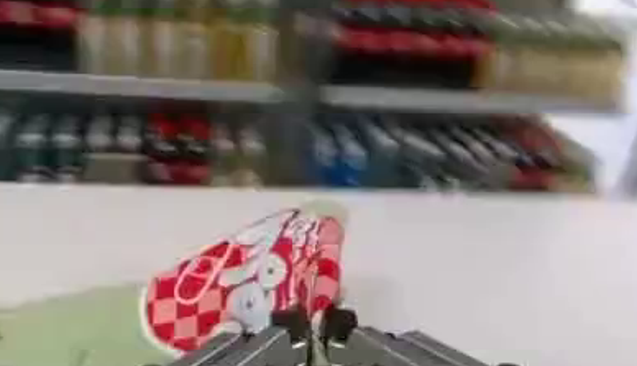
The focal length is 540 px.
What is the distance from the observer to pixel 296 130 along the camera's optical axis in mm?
1235

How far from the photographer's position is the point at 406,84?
1.368 m

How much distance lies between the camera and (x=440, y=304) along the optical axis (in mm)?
433

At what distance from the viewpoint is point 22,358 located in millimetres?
305

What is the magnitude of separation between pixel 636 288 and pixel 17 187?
0.578 m

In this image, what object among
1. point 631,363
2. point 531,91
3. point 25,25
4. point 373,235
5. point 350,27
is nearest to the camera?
point 631,363

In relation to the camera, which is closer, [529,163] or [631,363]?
[631,363]

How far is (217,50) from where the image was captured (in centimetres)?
120.9

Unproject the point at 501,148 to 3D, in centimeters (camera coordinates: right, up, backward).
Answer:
(49.6, 9.4, -151.4)

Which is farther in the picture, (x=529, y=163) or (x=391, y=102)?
(x=529, y=163)

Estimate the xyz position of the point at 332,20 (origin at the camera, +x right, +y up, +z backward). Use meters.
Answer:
(0.028, 0.344, -1.152)

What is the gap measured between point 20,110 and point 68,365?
1.171 m

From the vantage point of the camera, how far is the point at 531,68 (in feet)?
4.685

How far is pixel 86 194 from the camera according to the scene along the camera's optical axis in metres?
0.505

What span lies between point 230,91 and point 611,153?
190.3 cm

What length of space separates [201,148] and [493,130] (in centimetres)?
87.5

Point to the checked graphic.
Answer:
(238, 279)

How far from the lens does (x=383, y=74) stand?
135.4 centimetres
